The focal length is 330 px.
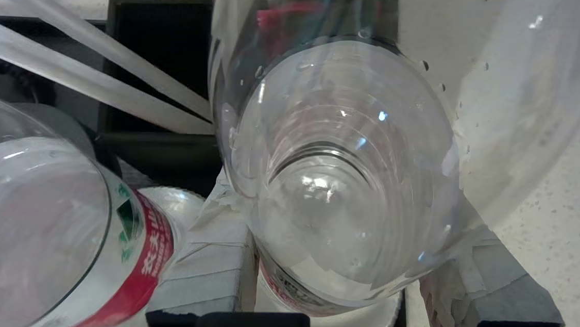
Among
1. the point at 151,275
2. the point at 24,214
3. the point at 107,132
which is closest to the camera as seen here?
the point at 24,214

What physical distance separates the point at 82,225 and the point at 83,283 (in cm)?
1.9

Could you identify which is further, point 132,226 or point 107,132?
point 107,132

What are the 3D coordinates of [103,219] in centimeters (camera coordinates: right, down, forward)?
(-6.2, 1.9, 11.1)

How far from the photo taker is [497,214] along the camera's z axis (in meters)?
0.235

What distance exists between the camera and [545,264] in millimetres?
222

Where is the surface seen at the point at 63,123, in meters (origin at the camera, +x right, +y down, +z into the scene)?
(-0.162, -0.029, 0.243)

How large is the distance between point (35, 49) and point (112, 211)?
115mm

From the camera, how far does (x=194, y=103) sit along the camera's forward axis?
0.723 feet

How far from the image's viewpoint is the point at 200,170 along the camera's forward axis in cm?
22.8

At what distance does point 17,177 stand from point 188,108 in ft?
0.403

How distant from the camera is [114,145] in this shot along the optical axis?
197 millimetres

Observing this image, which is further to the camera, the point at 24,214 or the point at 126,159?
the point at 126,159

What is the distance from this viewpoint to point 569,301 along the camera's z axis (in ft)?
0.698

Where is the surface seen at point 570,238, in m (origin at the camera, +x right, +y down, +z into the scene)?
(0.203, 0.054, 0.227)

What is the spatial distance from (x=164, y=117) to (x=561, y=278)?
0.939ft

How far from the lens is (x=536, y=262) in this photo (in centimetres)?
22.2

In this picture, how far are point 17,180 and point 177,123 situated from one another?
0.336 feet

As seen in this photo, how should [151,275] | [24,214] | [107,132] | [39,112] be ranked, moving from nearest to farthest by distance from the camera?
[24,214], [151,275], [107,132], [39,112]

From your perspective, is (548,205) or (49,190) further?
(548,205)

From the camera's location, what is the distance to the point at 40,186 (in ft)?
0.363

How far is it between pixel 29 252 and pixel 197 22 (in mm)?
165

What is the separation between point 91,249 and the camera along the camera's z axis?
0.357 feet
